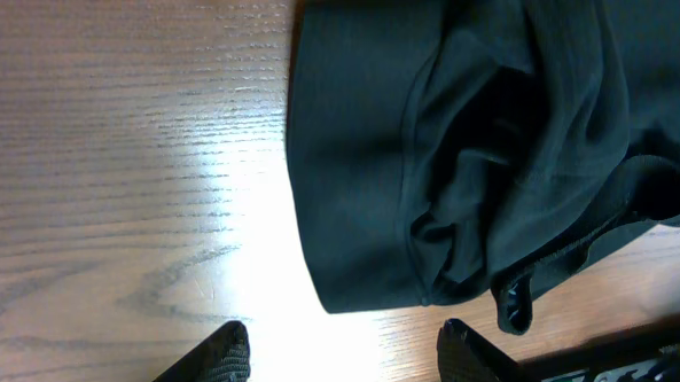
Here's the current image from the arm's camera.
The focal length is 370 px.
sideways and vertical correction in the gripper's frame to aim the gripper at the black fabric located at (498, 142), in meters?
Move the gripper 0.076 meters right and 0.020 meters up.
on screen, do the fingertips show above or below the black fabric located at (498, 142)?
In the image, the fingertips are below the black fabric located at (498, 142).
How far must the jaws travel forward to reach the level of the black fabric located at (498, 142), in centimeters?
About 10.7 centimeters along the axis.
